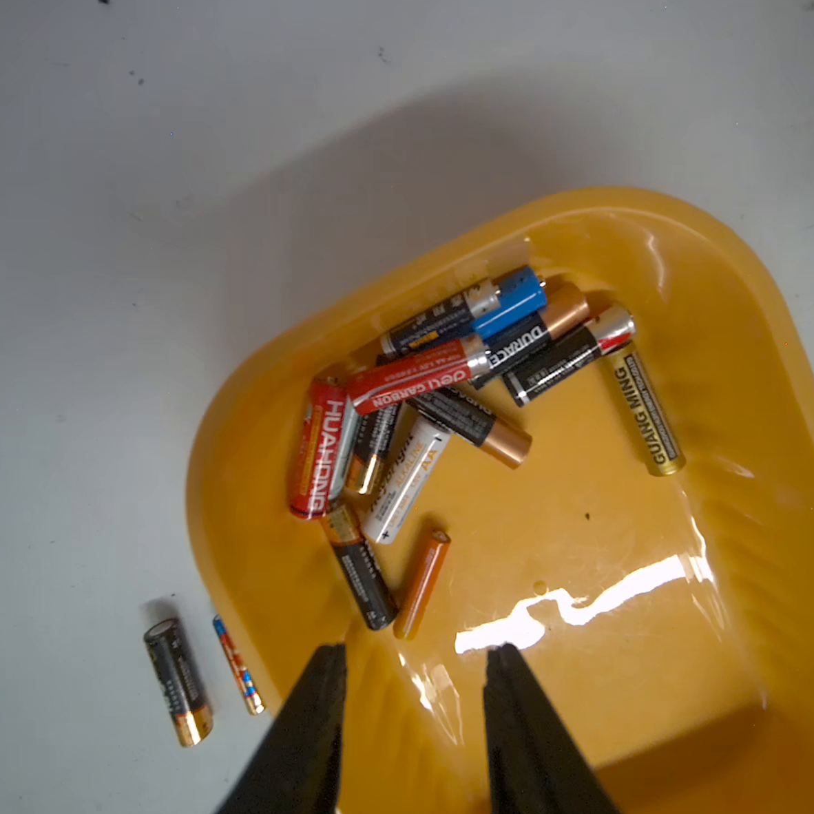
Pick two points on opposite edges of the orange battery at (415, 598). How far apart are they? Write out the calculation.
Real size ~ 4.5 cm
Edges: (402, 638), (439, 530)
Apparent size = sqrt((439 - 402)**2 + (638 - 530)**2) = 114 px
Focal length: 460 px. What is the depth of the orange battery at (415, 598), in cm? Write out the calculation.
Depth = focal length * real size / apparent size = 460 * 4.5 / 114 = 18.2 cm
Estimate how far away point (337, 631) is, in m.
0.171
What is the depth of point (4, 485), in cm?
20.0
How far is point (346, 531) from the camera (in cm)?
17.8
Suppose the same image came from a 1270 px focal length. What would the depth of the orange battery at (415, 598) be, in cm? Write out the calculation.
Depth = focal length * real size / apparent size = 1270 * 4.5 / 114 = 50.1 cm
